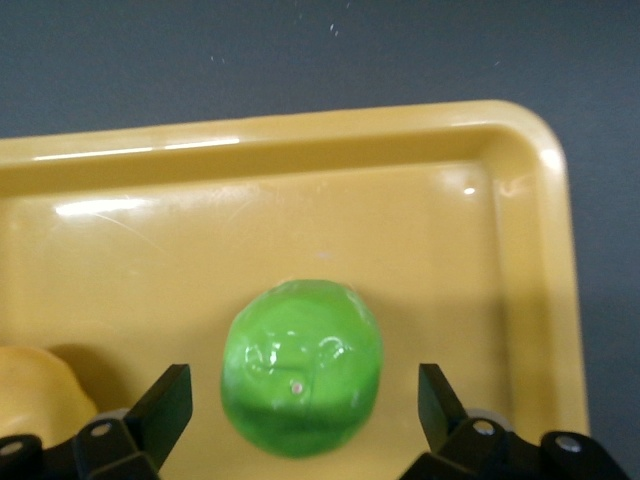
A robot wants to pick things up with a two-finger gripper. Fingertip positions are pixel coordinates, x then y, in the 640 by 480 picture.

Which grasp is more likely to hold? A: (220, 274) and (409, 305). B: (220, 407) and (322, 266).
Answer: B

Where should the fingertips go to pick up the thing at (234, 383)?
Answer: [[208, 343], [399, 374]]

